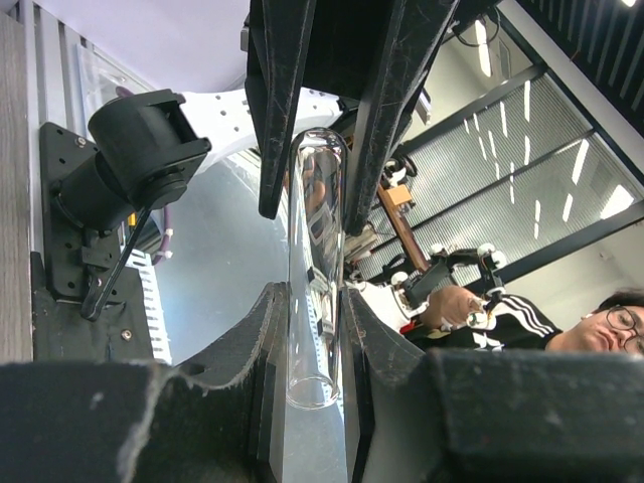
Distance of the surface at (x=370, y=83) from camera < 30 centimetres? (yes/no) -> yes
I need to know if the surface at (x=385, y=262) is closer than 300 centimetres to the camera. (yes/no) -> no
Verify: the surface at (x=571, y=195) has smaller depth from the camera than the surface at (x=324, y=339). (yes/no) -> no
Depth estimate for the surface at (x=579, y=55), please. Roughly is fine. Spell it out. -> three hundred sixty-four centimetres
